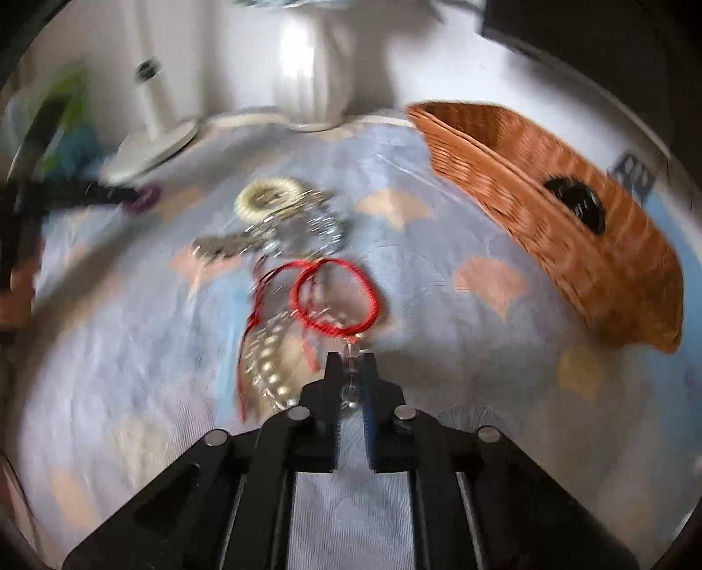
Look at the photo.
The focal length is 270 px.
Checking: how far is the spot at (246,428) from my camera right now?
10.9 cm
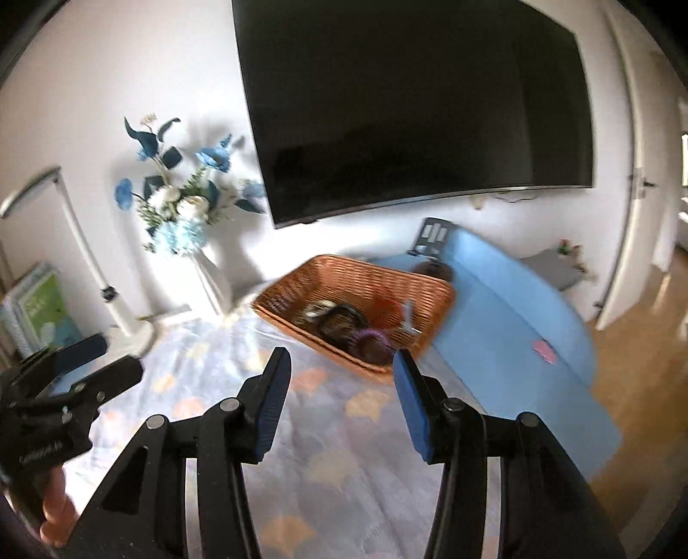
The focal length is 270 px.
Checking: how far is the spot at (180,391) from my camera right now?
35.5 cm
